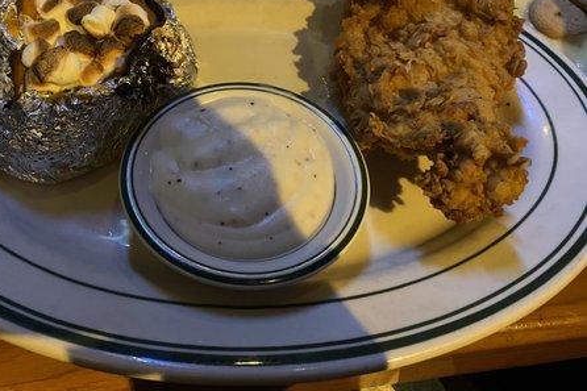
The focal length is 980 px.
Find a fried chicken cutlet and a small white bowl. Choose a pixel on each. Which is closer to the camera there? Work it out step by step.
Fried chicken cutlet: pixel (432, 63), depth ~ 48.0 cm
Small white bowl: pixel (249, 267), depth ~ 41.9 cm
Depths: 41.9 < 48.0
Closer: small white bowl
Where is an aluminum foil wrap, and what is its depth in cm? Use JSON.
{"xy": [75, 111], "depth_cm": 44.8}
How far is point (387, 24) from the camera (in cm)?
51.1
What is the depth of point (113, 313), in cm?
42.0
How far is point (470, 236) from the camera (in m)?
0.459
